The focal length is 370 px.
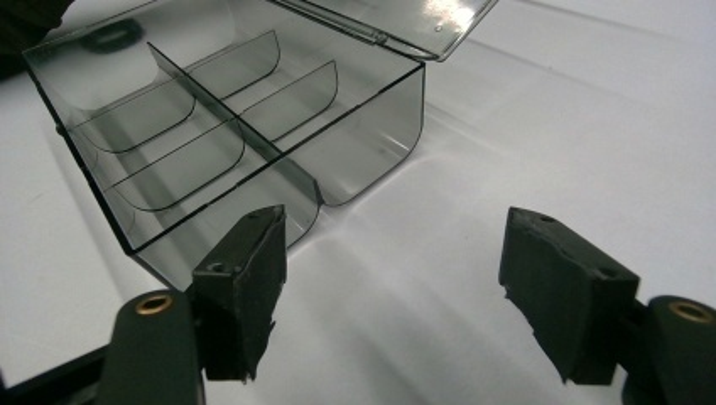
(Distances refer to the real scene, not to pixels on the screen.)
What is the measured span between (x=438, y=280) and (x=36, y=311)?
0.531ft

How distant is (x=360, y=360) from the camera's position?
12.1 cm

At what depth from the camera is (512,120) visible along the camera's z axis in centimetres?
18.3

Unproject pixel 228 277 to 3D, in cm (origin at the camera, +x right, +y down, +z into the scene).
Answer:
(-2.3, 1.3, 6.4)

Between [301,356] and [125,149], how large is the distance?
158 millimetres

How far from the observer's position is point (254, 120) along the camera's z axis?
0.19 m

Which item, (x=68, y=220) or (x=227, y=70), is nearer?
(x=68, y=220)

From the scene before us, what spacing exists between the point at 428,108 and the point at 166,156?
0.14 meters

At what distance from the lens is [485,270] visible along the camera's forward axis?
5.32 inches

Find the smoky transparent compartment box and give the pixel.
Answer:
(210, 142)

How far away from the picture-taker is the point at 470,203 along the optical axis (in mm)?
155

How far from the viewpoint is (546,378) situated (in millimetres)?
110

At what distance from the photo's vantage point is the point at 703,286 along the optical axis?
0.399 ft

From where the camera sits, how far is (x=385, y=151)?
0.524 ft

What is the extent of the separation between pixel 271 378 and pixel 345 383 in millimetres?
25

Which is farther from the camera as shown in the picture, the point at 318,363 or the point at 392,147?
the point at 392,147

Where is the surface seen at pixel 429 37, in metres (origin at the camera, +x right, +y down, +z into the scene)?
(0.031, -0.069, 0.154)
